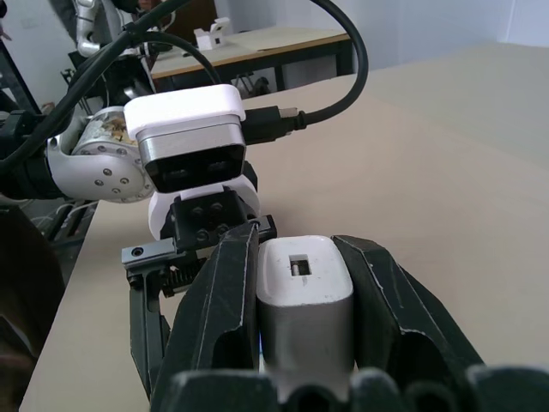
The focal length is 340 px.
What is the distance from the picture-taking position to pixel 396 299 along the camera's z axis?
0.064 m

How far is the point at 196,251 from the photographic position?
0.520 feet

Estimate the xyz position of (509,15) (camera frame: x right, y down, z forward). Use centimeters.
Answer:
(51.6, -40.8, 71.9)

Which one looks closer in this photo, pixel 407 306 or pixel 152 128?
pixel 407 306

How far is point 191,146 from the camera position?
12.7cm

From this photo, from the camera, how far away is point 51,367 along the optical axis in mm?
198

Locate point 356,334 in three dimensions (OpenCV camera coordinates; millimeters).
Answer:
(20, 29, 76)

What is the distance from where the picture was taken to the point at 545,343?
175 millimetres

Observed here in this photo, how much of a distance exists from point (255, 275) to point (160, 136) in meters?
0.073

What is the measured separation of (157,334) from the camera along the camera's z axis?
0.445ft

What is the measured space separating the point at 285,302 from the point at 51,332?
0.727 ft

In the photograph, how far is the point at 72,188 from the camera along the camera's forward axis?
0.232 m

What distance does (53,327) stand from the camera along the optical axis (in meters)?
0.227

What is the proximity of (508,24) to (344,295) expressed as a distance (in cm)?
92.2

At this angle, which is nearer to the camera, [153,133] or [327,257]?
[327,257]

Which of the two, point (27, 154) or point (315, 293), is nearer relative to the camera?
point (315, 293)

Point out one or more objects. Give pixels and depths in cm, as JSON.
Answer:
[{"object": "small white rounded charger block", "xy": [304, 295], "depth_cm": 7.4}]
